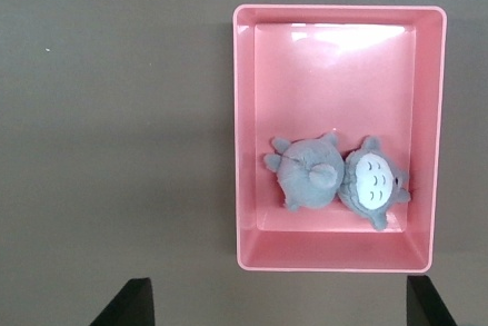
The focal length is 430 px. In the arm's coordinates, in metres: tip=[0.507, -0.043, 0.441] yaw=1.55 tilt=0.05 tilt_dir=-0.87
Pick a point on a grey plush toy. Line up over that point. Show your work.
Grey plush toy: pixel (374, 181)
Going straight down, the gripper lands at: (309, 122)
Gap right in the picture ≈ 0.082 m
Gap up in the picture ≈ -0.065 m
Picture right, in the arm's axes = (cos(yaw), sin(yaw)) = (cos(1.55), sin(1.55)) = (0.021, 1.000)
Picture up, in the arm's axes = (-sin(yaw), cos(yaw)) = (-1.000, 0.021)
Move = gap right · picture right + gap up · picture up = 0.082 · (0.021, 1.000) + (-0.065) · (-1.000, 0.021) = (0.067, 0.081) m
Target = tip + move = (0.507, -0.043) + (0.067, 0.081) = (0.574, 0.038) m
Distance to move = √(0.067² + 0.081²) = 0.105 m
Lined up already (within 0.02 m)? 0.105 ≥ 0.02, so no
